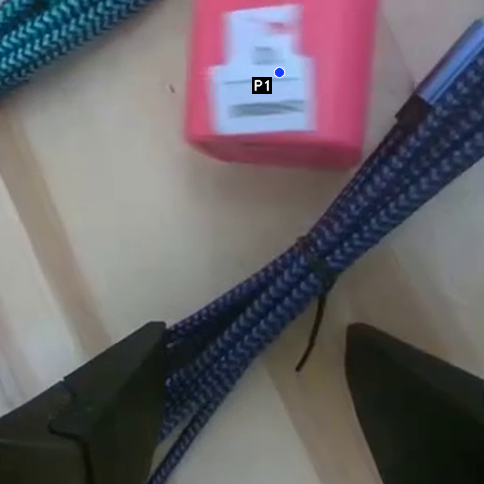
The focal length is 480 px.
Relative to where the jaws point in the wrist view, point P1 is 5.6 centimetres up.
